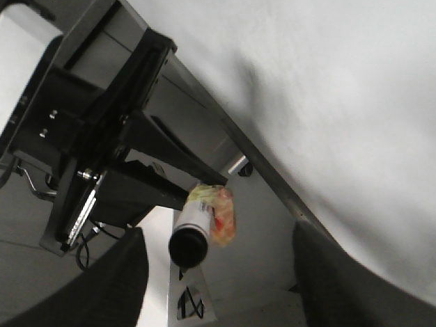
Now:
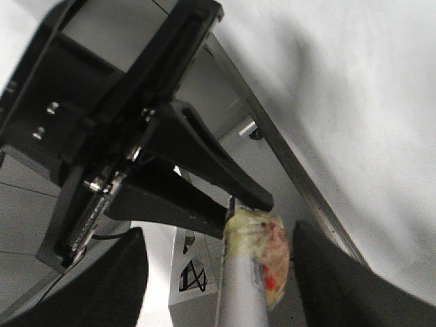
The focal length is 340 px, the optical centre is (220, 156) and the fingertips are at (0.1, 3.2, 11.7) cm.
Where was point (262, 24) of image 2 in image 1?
[220, 58]
